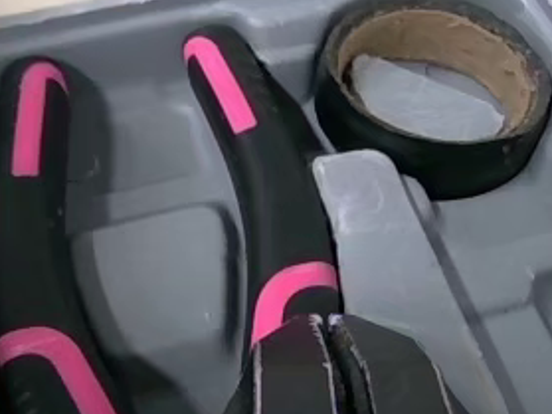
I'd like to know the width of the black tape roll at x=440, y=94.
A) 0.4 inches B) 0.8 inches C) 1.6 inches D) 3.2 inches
C

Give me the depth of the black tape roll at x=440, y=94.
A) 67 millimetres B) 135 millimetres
B

